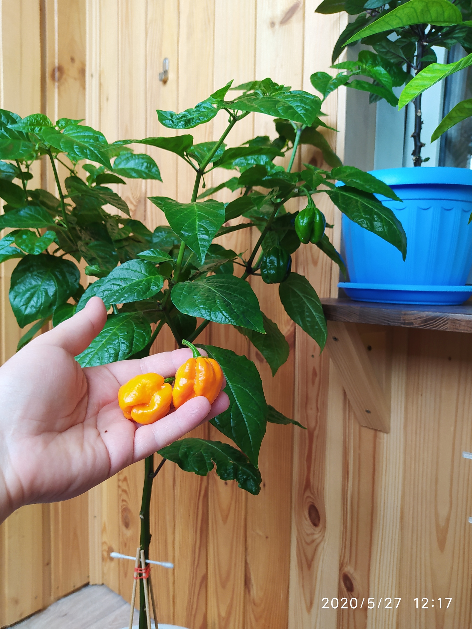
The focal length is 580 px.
i need the depth for the green unripe pepper pod seen at x=275, y=265
Report lengths in cm.
60.3cm
Can you tell how far the green leaf seen at x=241, y=402 is from the camera (cm)?
52.8cm
Next, the distance between the green leaf seen at x=241, y=402 and point x=87, y=204. Report lengths in cm.
30.4cm
Is it more than 57cm from the camera to point x=296, y=10?
yes
